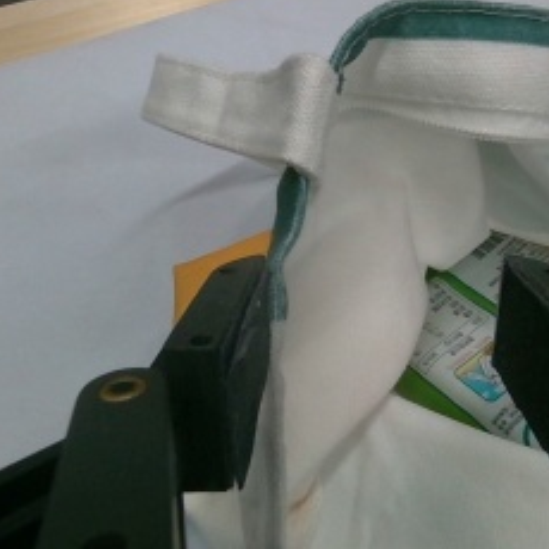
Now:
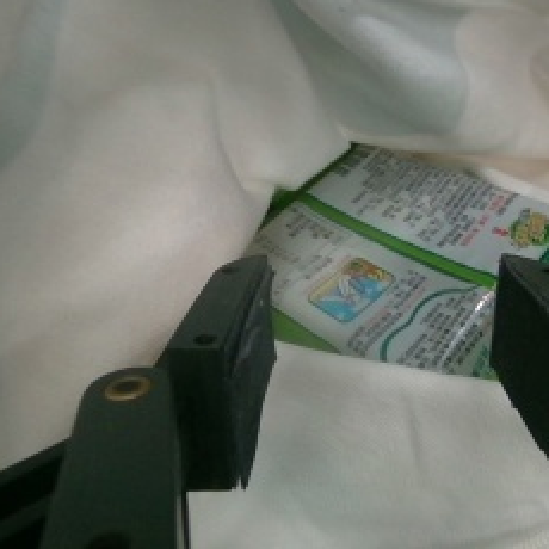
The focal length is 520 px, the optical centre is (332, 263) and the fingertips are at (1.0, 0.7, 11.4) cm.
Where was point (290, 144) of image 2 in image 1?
[453, 235]
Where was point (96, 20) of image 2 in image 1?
[344, 144]
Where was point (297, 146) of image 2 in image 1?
[459, 238]
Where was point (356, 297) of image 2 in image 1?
[499, 378]
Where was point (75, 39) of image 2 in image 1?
[327, 161]
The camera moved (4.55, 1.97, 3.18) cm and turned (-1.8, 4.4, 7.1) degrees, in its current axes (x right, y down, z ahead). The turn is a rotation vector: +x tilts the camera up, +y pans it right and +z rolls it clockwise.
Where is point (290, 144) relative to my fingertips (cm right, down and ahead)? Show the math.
In image 1: (453, 235)
Lens distortion: small
Without the rotation = (453, 235) rotated by (1.8, -4.4, -7.1) degrees = (407, 207)
Shift in x = 407 - 290 = 117 px
Pixels from centre = 407 - 332 = 75 px
Depth = (focal length · move right - pixels from centre · move ahead) / shift = (520 · 4.55 - 75 · 3.18) / 117 = (2366 - 238.5) / 117 = 2127.5 / 117 = 18.2 cm
Right of the camera = (x - centre x) · depth / focal length = (290 - 332) · 18.2 / 520 = -1.5 cm
Down from the camera = (y - centre y) · depth / focal length = (144 - 263) · 18.2 / 520 = -4.2 cm
From the fingertips = (right, down, depth) - fingertips = (-1.5, -4.2, 18.2) - (1.0, 0.7, 11.4) = (-2.5, -4.9, 6.8) cm
If I closed now, would that point be between the fingertips? no
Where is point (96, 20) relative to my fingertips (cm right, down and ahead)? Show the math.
In image 1: (344, 144)
Lens distortion: small
Without the rotation = (344, 144) rotated by (1.8, -4.4, -7.1) degrees = (288, 128)
Shift in x = 288 - 96 = 192 px
Pixels from centre = 288 - 332 = -44 px
Depth = (focal length · move right - pixels from centre · move ahead) / shift = (520 · 4.55 - (-44) · 3.18) / 192 = (2366 - (-139.92)) / 192 = 2505.92 / 192 = 13.1 cm
Right of the camera = (x - centre x) · depth / focal length = (96 - 332) · 13.1 / 520 = -5.9 cm
Down from the camera = (y - centre y) · depth / focal length = (20 - 263) · 13.1 / 520 = -6.1 cm
From the fingertips = (right, down, depth) - fingertips = (-5.9, -6.1, 13.1) - (1.0, 0.7, 11.4) = (-6.9, -6.8, 1.7) cm
If I closed now, would that point be between the fingertips? no
